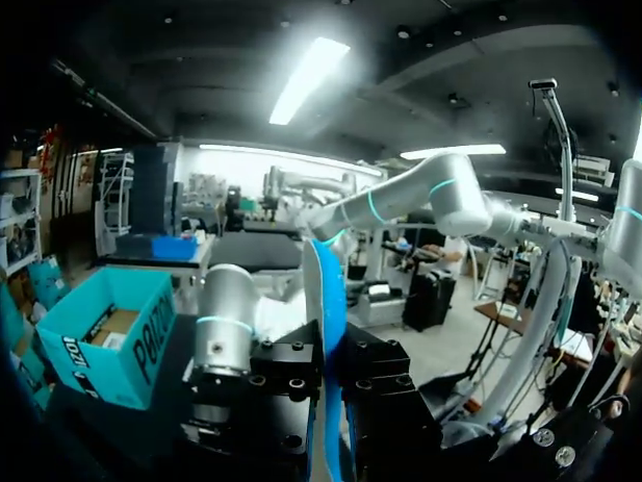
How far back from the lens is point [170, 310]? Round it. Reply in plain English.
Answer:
0.5 metres or so.
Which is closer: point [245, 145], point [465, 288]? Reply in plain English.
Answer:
I'd say point [465, 288].
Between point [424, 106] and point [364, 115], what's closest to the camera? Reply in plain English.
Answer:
Point [424, 106] is nearer the lens.
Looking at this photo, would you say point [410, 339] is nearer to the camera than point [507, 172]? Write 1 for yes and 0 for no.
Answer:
1
